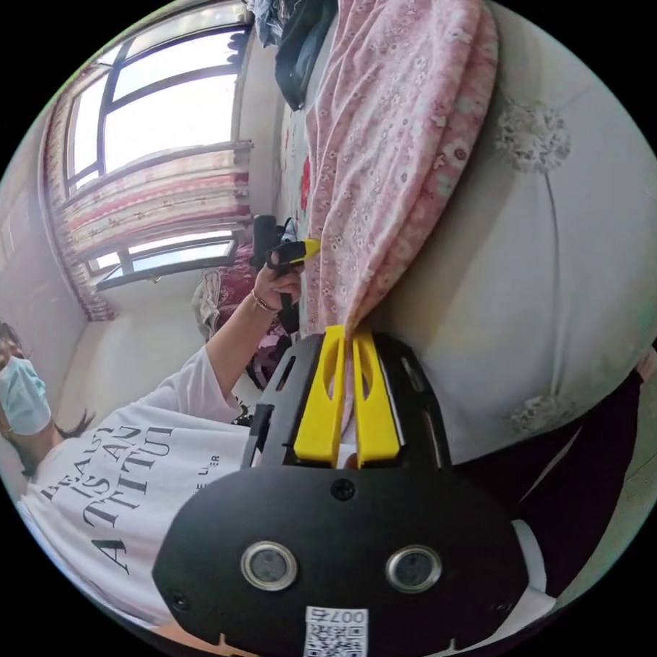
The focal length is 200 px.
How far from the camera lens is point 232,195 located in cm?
129.3

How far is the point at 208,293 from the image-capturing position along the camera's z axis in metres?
1.323

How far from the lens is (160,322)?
1560 mm

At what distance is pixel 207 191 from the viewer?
120.0 cm

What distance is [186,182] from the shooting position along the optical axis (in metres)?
1.089

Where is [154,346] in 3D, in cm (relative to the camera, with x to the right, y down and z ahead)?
(-152.5, 15.0, 139.9)

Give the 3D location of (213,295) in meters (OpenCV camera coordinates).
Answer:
(-0.822, -0.239, 1.304)

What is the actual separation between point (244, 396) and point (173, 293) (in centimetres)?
142.0

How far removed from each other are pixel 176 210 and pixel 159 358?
1211 millimetres

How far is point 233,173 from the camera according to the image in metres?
1.172

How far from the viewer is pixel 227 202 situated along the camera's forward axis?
4.310 ft

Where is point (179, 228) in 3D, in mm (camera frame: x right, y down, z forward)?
(-1213, -812, 1276)

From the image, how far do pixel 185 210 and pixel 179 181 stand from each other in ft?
0.837

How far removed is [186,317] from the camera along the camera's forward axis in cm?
166.4

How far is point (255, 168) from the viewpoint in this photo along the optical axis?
119.9 cm
